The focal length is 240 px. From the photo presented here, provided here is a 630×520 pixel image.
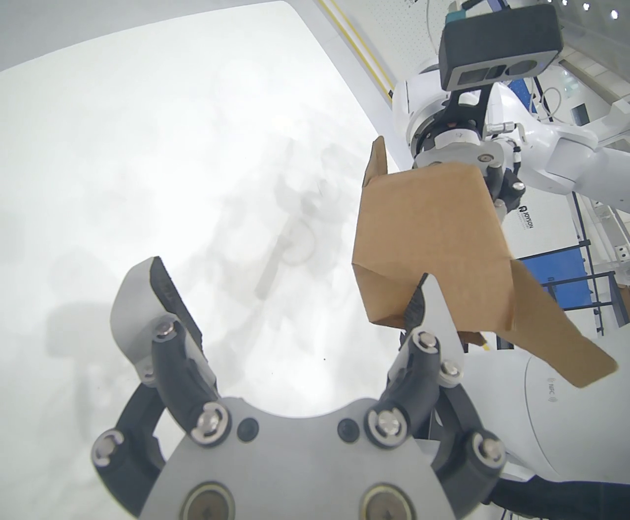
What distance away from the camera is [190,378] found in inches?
2.62

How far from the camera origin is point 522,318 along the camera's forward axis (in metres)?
0.11

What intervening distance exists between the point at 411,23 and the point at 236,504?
3156mm

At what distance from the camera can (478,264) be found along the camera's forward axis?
11.5 centimetres

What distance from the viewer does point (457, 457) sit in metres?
0.06

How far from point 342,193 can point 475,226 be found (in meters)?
0.33

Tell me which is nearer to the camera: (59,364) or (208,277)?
(59,364)

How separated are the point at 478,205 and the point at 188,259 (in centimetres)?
23.3

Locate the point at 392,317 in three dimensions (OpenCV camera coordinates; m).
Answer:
(0.069, 0.040, 0.177)

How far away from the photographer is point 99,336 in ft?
0.55

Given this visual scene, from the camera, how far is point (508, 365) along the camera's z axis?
0.42 metres

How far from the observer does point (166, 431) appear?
0.591 ft

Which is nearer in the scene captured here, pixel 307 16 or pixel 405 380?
pixel 405 380

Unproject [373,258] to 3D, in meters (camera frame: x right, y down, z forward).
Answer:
(0.043, -0.003, 0.137)

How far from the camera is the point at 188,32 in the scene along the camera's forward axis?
28.2cm

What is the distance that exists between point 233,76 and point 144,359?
382 millimetres

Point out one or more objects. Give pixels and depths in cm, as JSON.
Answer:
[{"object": "carton", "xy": [432, 236], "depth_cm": 13.1}]

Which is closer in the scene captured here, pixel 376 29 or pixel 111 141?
pixel 111 141
